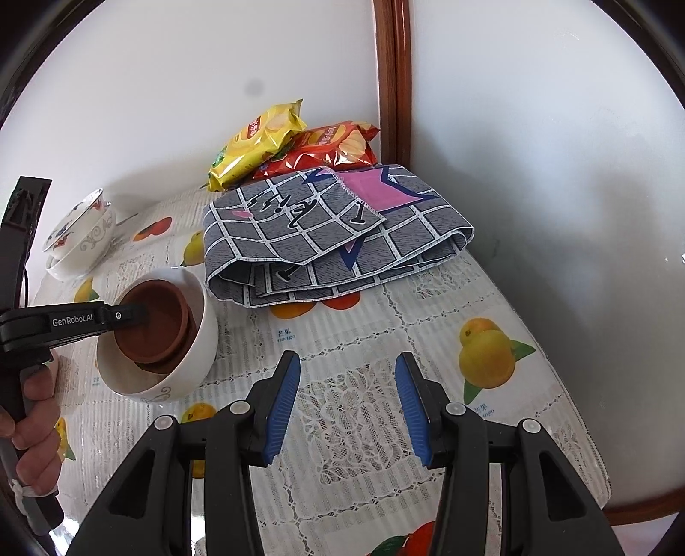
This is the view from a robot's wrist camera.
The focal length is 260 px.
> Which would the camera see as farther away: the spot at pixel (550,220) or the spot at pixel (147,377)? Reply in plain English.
The spot at pixel (550,220).
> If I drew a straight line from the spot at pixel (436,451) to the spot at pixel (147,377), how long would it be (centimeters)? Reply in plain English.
Estimated: 22.6 cm.
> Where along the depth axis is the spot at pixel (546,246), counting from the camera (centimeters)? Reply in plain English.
It's about 27.3 cm away.
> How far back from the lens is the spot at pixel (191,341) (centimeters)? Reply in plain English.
It's about 17.6 cm away.
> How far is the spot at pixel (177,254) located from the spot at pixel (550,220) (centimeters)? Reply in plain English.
The distance is about 49.1 cm.
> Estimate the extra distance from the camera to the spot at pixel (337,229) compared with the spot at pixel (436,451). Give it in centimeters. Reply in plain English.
Estimated 19.4 cm.
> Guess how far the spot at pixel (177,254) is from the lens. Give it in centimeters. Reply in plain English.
Somewhere near 30.1 cm.
